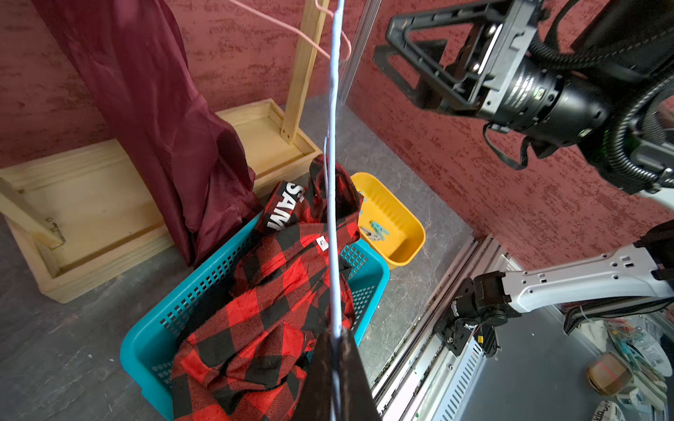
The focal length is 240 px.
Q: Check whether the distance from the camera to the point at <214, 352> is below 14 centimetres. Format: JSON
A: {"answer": false}
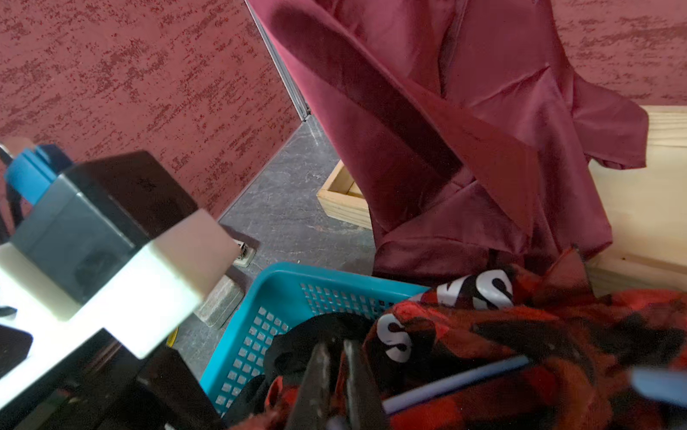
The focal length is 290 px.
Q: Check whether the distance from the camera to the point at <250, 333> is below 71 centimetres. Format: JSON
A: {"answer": true}
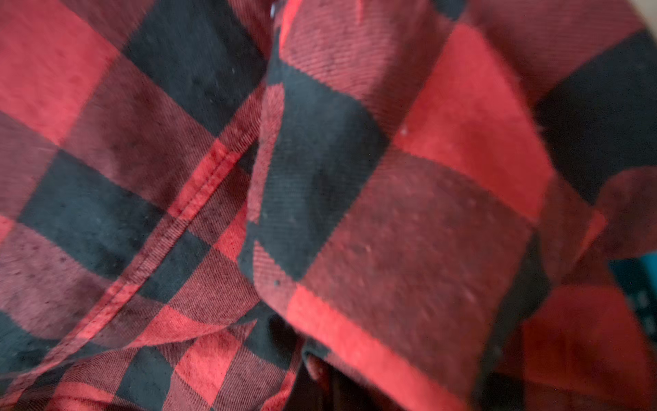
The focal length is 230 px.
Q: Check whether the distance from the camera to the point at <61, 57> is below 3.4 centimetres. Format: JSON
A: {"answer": false}
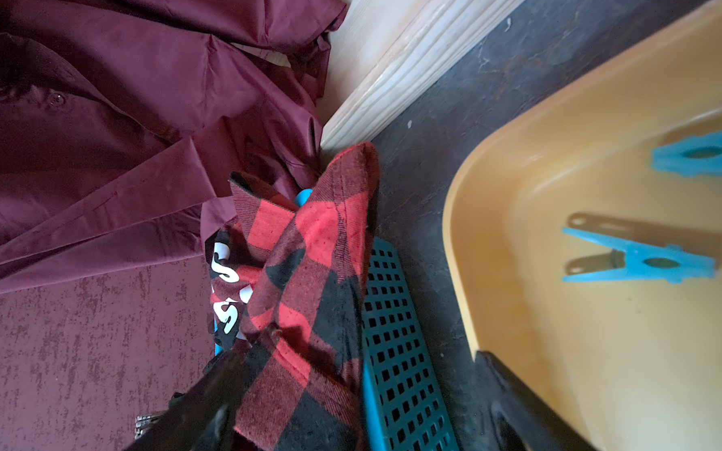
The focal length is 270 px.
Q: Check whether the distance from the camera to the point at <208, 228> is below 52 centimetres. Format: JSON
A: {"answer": true}
